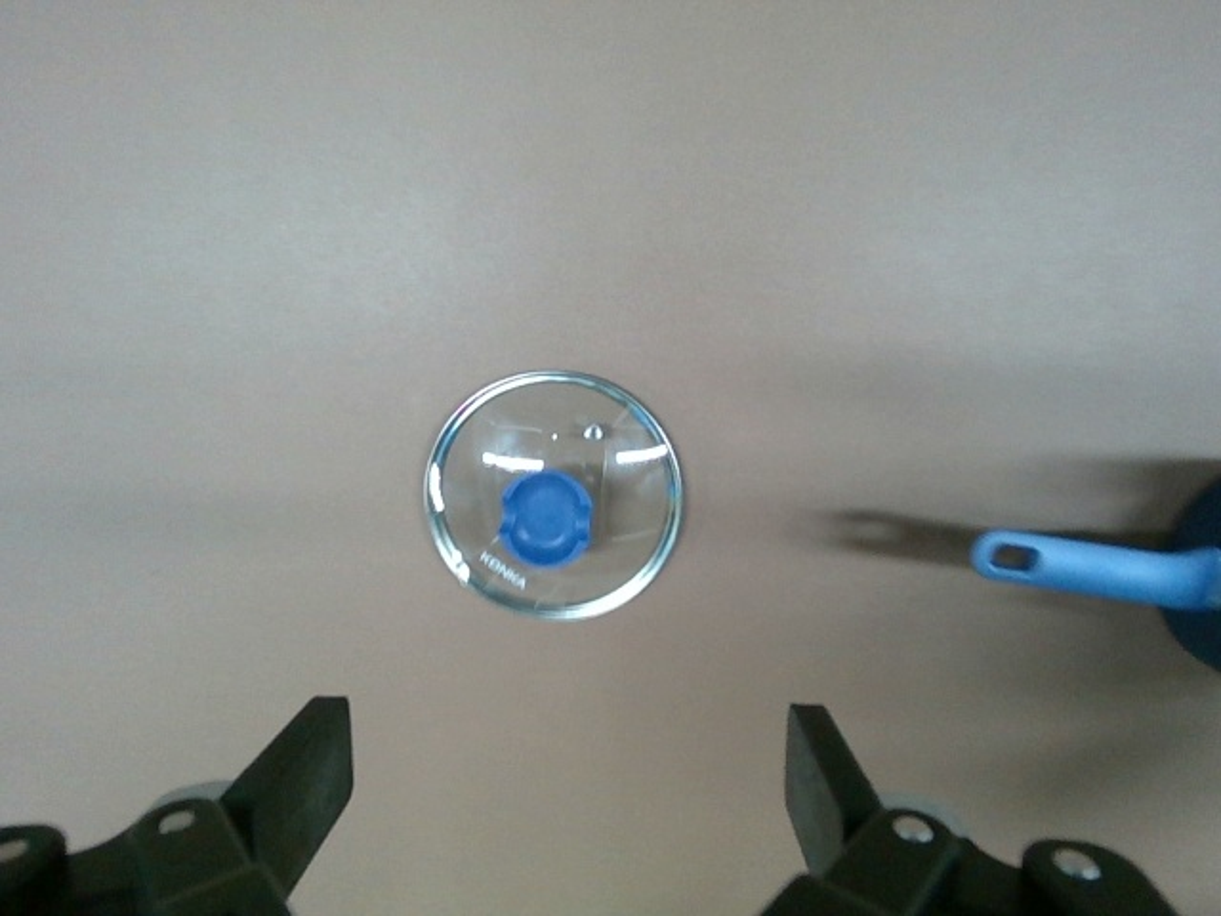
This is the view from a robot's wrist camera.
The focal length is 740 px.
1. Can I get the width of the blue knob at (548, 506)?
roughly 0.054 m
